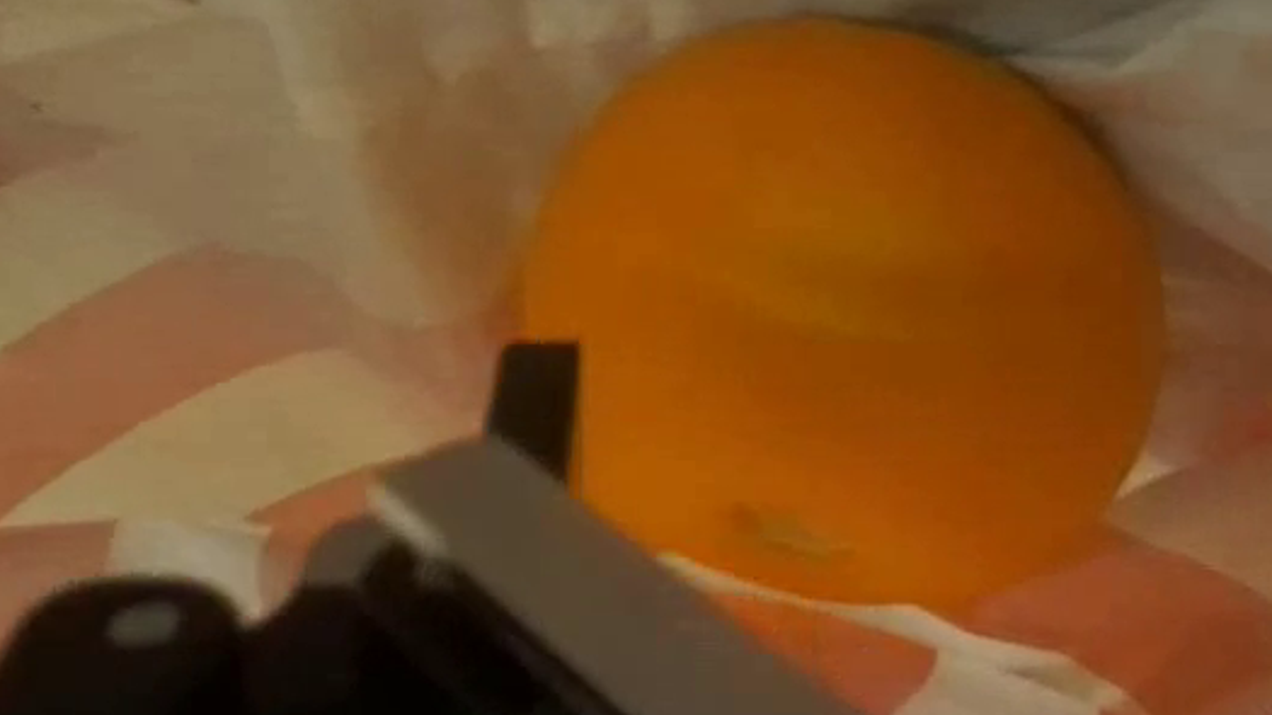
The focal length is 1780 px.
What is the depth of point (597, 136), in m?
0.22
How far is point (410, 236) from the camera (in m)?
0.24
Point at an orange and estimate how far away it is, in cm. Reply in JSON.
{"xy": [844, 275], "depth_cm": 20.1}
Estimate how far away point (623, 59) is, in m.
0.23
